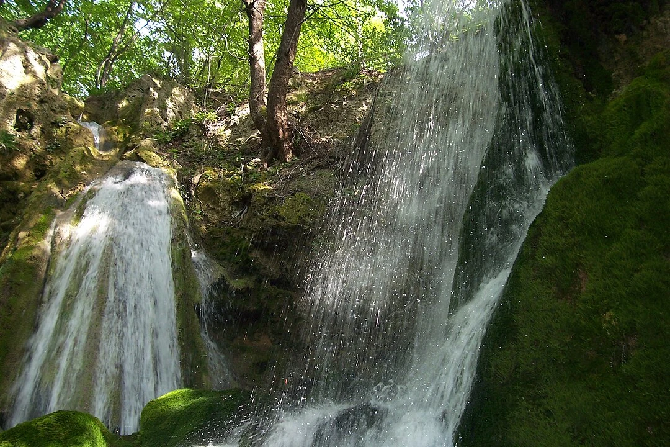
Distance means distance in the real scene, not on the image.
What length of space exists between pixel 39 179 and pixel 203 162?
123 inches

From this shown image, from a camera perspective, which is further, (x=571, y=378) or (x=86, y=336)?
(x=86, y=336)

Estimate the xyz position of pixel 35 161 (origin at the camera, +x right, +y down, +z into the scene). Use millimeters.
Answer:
(-5449, -1135, 7500)

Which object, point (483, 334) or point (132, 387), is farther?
point (132, 387)

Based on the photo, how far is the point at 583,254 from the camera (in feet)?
9.26

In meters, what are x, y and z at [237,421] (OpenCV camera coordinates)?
(-0.97, 1.98, 4.11)

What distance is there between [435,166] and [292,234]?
2.75m

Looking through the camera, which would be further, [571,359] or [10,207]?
[10,207]

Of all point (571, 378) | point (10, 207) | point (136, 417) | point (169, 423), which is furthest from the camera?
point (10, 207)

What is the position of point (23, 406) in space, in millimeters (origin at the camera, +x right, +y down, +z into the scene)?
(-3712, 2183, 4906)

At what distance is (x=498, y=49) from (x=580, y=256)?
4.55m

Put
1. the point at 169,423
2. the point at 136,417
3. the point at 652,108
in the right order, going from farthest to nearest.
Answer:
1. the point at 136,417
2. the point at 169,423
3. the point at 652,108

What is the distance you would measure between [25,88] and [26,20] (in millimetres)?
2622

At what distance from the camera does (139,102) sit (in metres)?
10.2

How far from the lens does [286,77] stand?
7934 millimetres

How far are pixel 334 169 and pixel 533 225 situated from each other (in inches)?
208

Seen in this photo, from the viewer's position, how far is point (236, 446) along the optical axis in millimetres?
3740

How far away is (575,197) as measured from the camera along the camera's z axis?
3080 millimetres

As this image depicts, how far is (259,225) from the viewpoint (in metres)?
7.48

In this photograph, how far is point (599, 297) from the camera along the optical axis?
2.59 m

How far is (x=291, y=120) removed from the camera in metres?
8.88

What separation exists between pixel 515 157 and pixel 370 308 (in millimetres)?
3181

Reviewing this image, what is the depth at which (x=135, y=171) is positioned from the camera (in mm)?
7633
